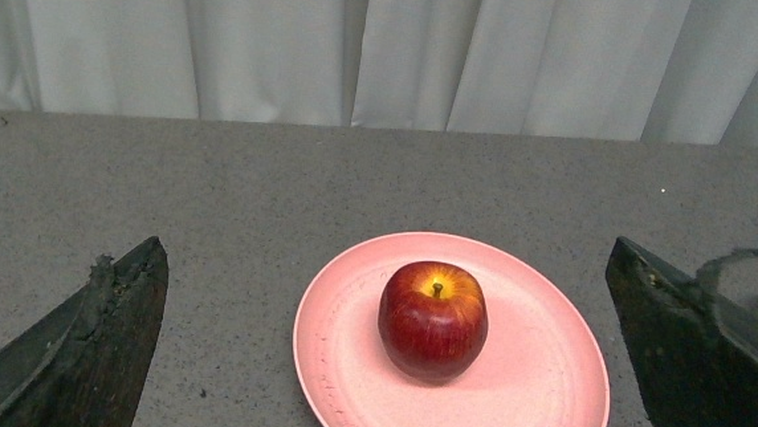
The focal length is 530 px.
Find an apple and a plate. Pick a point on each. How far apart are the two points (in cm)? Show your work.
Apple: pixel (432, 318), depth ≈ 34.8 cm
Plate: pixel (533, 390), depth ≈ 38.2 cm
Offset in the image plane ≈ 10.2 cm
Depth offset = 38.2 - 34.8 = 3.4 cm
Distance = √(offset in the image plane² + depth offset²) = √(10.2² + 3.4²) = 10.8 cm
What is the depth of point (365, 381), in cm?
38.2
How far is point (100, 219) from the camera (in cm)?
52.5
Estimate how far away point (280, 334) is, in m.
0.42
